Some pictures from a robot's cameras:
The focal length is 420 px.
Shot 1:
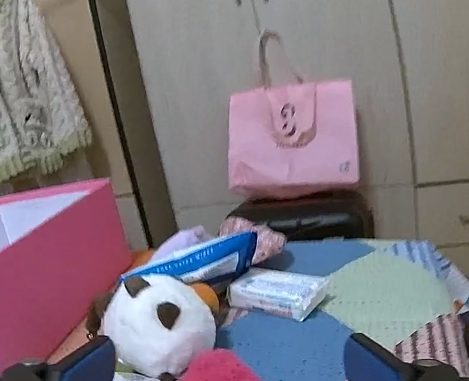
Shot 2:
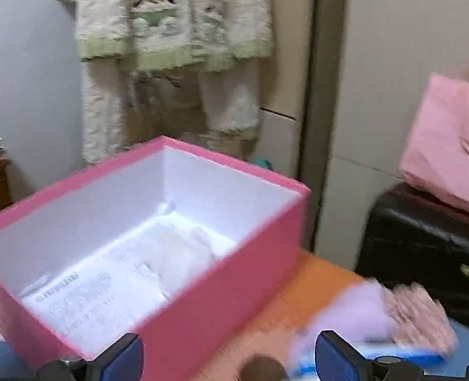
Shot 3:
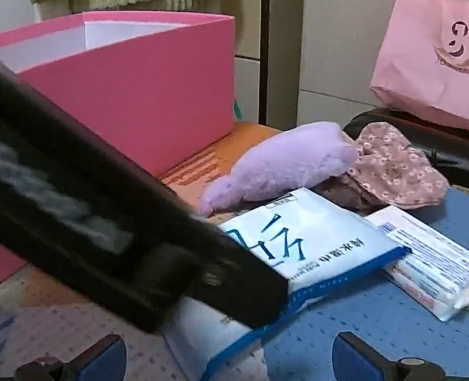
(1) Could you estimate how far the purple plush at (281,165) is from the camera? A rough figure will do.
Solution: ~10 inches
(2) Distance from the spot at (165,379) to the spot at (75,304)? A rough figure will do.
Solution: ~3 inches
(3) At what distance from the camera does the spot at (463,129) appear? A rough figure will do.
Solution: ~31 inches
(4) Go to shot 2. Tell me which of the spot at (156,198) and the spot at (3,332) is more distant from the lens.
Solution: The spot at (156,198)
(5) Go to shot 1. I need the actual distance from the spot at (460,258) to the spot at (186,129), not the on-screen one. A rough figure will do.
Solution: ~34 inches
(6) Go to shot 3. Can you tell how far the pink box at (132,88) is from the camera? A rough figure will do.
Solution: ~11 inches
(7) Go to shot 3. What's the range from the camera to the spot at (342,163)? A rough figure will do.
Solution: ~9 inches
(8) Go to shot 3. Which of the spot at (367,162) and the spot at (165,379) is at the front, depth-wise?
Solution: The spot at (165,379)
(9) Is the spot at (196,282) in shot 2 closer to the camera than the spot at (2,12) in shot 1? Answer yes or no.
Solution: Yes
